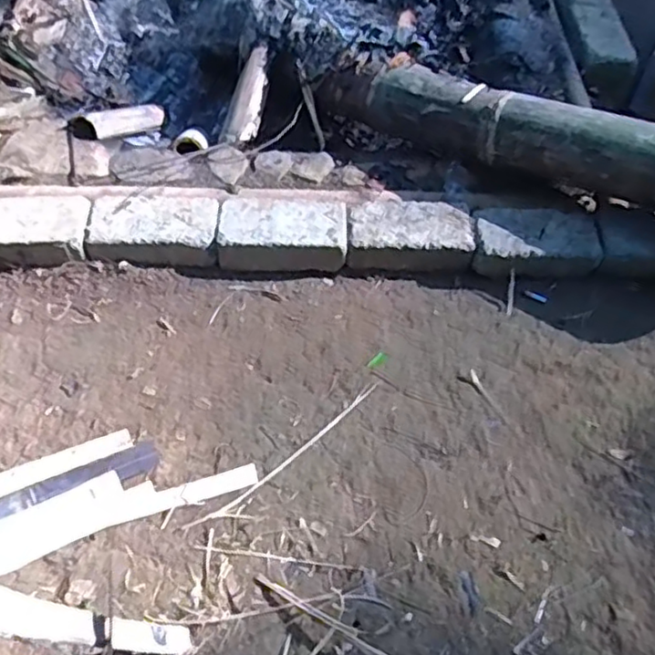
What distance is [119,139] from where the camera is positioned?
3.992 ft

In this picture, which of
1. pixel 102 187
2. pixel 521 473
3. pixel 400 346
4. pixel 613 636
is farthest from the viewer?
pixel 102 187

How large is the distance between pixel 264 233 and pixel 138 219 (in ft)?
0.68

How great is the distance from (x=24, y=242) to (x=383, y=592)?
748 mm

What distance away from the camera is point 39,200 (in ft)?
3.61

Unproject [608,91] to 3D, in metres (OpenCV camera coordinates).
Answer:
(0.621, -0.522, 1.461)

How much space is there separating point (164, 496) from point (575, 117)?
837 mm

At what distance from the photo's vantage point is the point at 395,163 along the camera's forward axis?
1.19m

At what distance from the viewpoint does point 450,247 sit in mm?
1064

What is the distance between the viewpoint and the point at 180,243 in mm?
1051

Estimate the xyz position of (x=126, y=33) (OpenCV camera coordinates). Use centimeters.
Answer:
(-44.6, -65.2, 146.4)

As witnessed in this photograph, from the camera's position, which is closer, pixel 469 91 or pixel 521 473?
pixel 521 473

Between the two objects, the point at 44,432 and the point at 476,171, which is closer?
the point at 44,432

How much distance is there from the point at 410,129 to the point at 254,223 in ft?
1.11

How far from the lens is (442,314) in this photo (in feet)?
3.51

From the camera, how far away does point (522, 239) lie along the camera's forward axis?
42.36 inches

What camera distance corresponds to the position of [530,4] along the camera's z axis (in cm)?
147.1

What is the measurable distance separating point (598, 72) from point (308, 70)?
69.2 centimetres

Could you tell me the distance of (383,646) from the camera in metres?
0.76

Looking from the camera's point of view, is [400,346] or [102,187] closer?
[400,346]

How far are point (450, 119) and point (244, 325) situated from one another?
0.49 m

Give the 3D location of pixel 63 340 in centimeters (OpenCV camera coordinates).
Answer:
(-40.6, 2.0, 101.6)

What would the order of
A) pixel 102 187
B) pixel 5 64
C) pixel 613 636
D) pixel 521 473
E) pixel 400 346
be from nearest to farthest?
pixel 613 636
pixel 521 473
pixel 400 346
pixel 102 187
pixel 5 64
